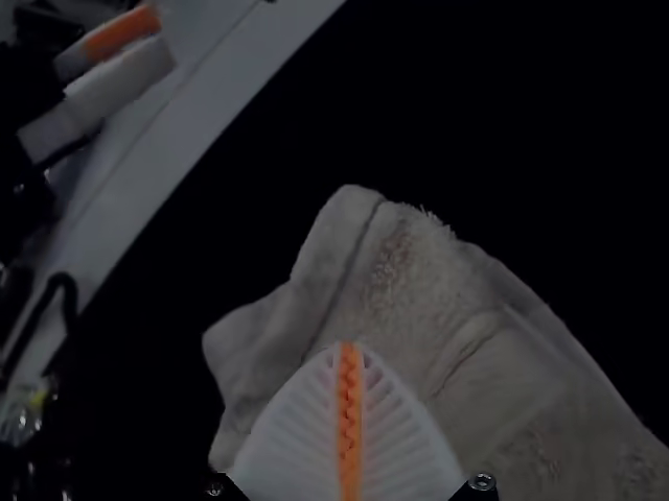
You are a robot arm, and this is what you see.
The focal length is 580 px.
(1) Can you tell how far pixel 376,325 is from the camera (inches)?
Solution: Roughly 6.0 in from the viewpoint.
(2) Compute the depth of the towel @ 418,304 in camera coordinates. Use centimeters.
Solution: 15.1 cm, roughly.
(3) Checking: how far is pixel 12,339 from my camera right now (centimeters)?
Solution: Looks like 62.3 cm.
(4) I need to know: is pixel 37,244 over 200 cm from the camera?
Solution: no
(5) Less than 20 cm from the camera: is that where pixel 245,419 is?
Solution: yes
